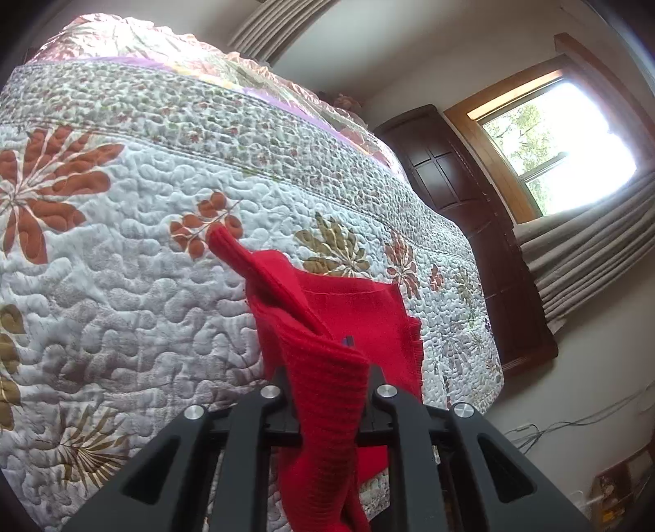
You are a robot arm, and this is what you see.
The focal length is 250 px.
What's the z-distance of the floral quilt at (123,266) from the camera? Reply in plain English.
=> Close to 161 mm.
What is the distance between the camera and pixel (491,148)? Reply in plain English.
=> I'd say 1194 mm.
For this image, is pixel (199,131) less than 400 mm away from the camera?
=> yes
From this vantage point, how far off is pixel (293,419)? Reply in plain English.
=> Its depth is about 72 mm.
If I'm looking through this camera, how far away is pixel (468,214)? Reply in plain English.
=> Estimated at 1221 mm.
i need the depth for pixel (422,316)
Reply in plain English.
=> It's roughly 519 mm from the lens.
How far off is pixel (509,172) from whoever took this picture? Reply in plain English.
=> I'd say 1136 mm.
Pixel (422,316) from the floral quilt at (123,266), distance? Reply in plain English.
=> My estimate is 532 mm.
